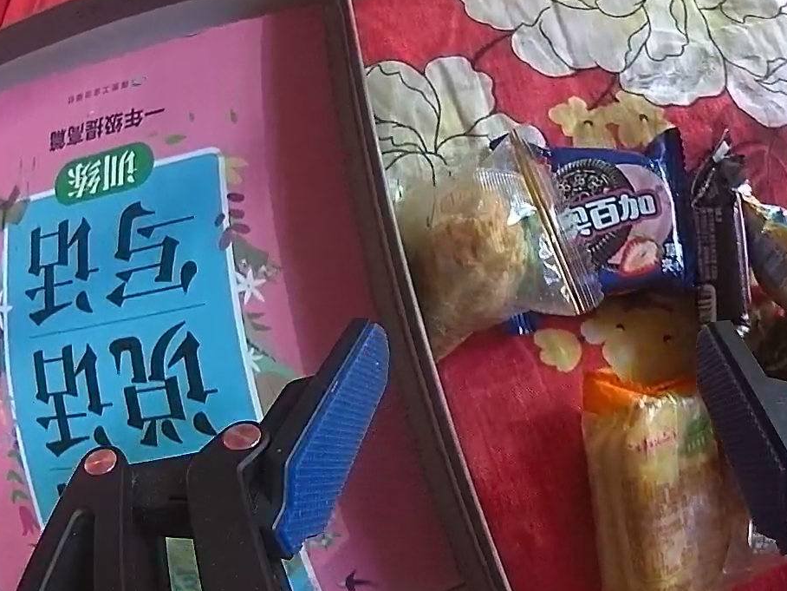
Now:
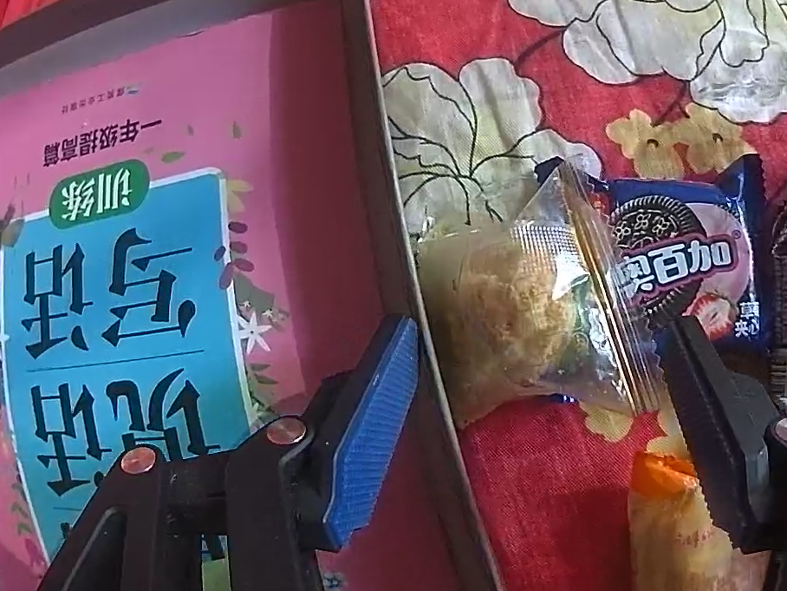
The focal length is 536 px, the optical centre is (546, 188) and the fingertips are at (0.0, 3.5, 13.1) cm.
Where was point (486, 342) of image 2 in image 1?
[454, 268]
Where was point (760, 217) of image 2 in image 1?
[682, 181]
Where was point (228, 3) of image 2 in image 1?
[222, 9]
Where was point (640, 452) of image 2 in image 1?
[589, 374]
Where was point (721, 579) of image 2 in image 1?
[672, 488]
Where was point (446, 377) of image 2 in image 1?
[421, 309]
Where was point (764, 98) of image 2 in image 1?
[683, 86]
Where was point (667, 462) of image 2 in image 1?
[613, 380]
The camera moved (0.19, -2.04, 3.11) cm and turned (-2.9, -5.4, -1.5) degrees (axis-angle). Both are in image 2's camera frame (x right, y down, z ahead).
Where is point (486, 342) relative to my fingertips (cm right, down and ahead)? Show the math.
In image 1: (454, 268)
Lens distortion: small
With the camera's turn undone = (454, 268) rotated by (2.9, 5.4, 1.5) degrees = (504, 238)
Disparity in y = 238 − 342 = -104 px
Pixels from centre = 238 − 188 = 50 px
Depth = (focal length × move down − pixels from centre × move ahead) / disparity = (536 × (-2.04) − 50 × 3.11) / (-104) = (-1093.44 − 155.5) / (-104) = -1248.94 / (-104) = 12.0 cm
Right of the camera ≈ -1.4 cm
Down from the camera ≈ 3.6 cm
Offset = (right, down, depth) − fingertips = (-1.4, 3.6, 12.0) − (0.0, 3.5, 13.1) = (-1.4, 0.1, -1.1) cm
Would closing now pinch that exact spot? yes
